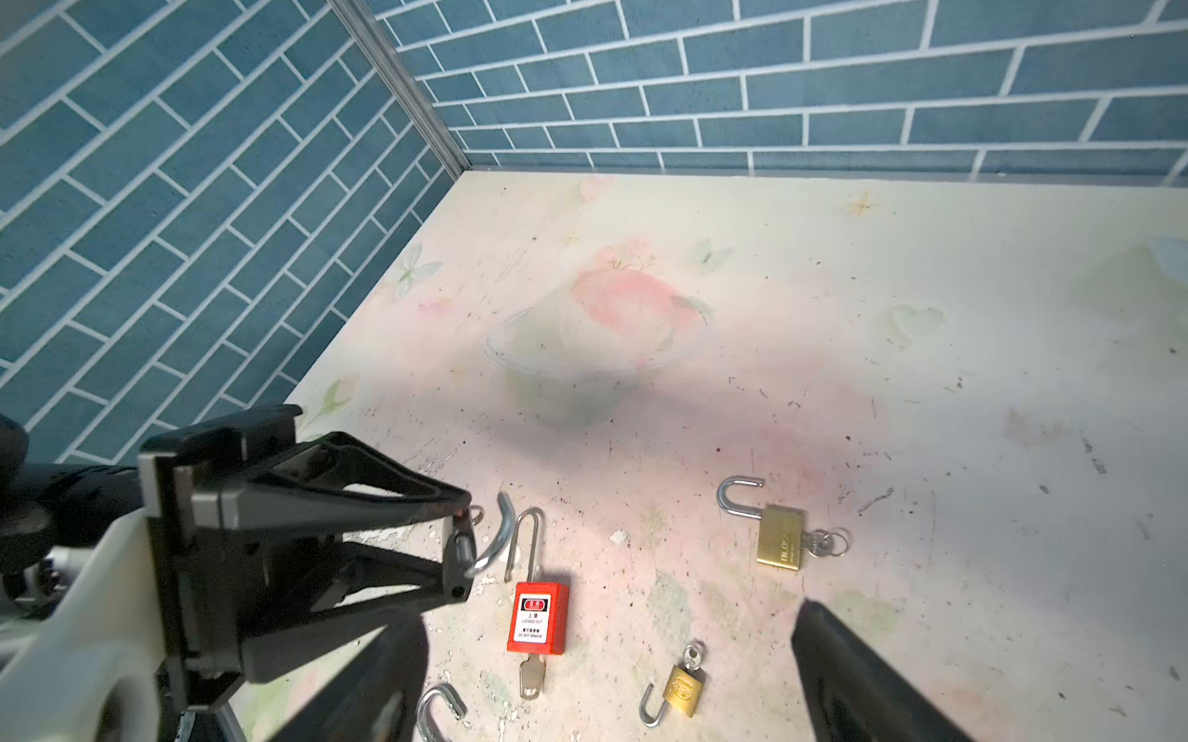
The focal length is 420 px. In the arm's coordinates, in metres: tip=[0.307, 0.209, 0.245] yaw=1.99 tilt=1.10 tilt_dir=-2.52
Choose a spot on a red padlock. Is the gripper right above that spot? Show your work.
Red padlock: pixel (542, 598)
Spot straight below the gripper: (727, 669)
Offset right in the picture ~ -0.129 m
Offset up in the picture ~ 0.044 m
Picture right, in the arm's axes = (cos(yaw), sin(yaw)) = (cos(1.99), sin(1.99)) = (-0.407, 0.913)
Picture up, in the arm's axes = (-sin(yaw), cos(yaw)) = (-0.913, -0.407)
Move = offset right * picture right + offset up * picture up = -0.129 * (-0.407, 0.913) + 0.044 * (-0.913, -0.407) = (0.012, -0.136) m
Goal = tip + move = (0.307, 0.209) + (0.012, -0.136) = (0.319, 0.073) m
Length of the move = sqrt(0.012**2 + (-0.136)**2) = 0.137 m
Lined up (within 0.02 m)? 0.137 >= 0.02, so no
